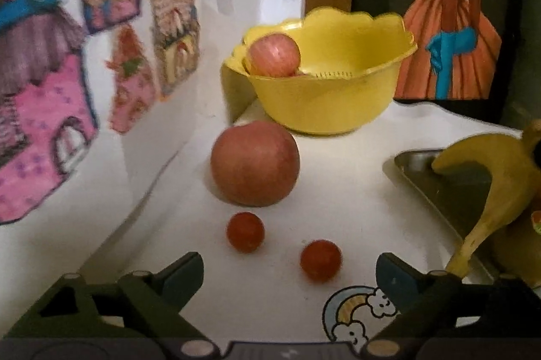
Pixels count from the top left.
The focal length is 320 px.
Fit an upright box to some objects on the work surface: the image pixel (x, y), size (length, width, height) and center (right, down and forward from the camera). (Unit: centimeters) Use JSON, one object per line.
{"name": "red cherry tomato", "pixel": [321, 260], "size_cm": [2.1, 1.7, 2.2], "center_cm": [2.8, 5.0, 17.8]}
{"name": "red cherry tomato", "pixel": [245, 231], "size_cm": [2.3, 1.7, 2.0], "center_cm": [-1.6, 3.5, 20.0]}

